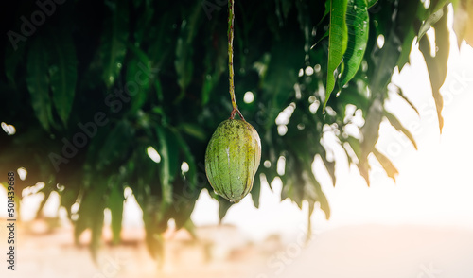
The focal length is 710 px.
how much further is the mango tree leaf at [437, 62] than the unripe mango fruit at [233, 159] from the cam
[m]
around 0.28 m
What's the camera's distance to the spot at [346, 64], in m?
around 0.86 m
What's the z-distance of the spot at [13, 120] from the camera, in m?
around 1.62 m
